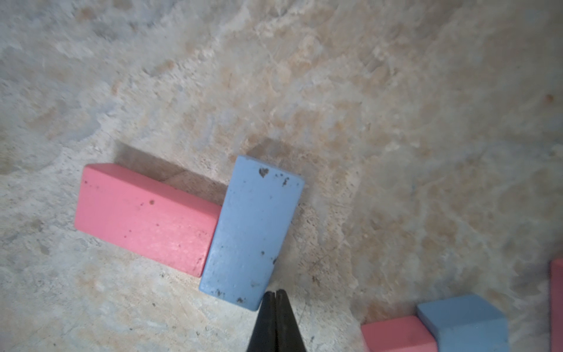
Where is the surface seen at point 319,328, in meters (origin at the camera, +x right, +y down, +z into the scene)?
(0.025, 0.071, 0.105)

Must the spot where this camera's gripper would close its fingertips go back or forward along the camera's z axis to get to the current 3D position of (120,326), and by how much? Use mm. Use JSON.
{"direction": "forward", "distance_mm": 18}

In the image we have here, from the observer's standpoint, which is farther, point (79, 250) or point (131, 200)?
point (79, 250)

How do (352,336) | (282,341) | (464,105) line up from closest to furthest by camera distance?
(282,341) → (464,105) → (352,336)

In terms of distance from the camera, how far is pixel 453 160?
88 mm

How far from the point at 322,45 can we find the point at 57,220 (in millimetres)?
155

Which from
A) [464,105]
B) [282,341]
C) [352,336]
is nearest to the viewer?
[282,341]

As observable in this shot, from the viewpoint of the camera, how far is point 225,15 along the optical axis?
8.4cm

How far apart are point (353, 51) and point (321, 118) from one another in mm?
28

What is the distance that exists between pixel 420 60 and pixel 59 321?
0.226 metres

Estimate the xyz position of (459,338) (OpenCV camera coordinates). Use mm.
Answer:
(81, 62, 86)

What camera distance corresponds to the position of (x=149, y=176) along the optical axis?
0.320 feet

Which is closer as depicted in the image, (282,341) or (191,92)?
(282,341)

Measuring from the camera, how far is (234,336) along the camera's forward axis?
110 millimetres

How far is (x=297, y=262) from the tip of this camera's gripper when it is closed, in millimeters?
19

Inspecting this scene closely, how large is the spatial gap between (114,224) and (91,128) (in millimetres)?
46

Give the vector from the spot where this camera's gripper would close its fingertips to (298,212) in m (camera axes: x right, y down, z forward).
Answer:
(0.012, -0.038, 0.001)

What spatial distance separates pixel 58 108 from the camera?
0.311 ft

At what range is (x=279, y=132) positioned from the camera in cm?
9.0

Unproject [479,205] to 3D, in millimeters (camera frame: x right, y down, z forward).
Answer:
(95, 8, 90)

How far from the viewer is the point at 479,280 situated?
96 mm

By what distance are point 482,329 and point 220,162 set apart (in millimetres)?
134

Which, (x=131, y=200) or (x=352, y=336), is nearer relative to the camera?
(x=131, y=200)

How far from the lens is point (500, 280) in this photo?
0.095 metres

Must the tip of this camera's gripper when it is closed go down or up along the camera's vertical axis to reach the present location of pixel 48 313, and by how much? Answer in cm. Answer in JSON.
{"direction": "down", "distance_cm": 1.9}

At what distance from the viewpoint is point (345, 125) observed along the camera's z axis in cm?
8.8

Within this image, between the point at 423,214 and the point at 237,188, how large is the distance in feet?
0.284
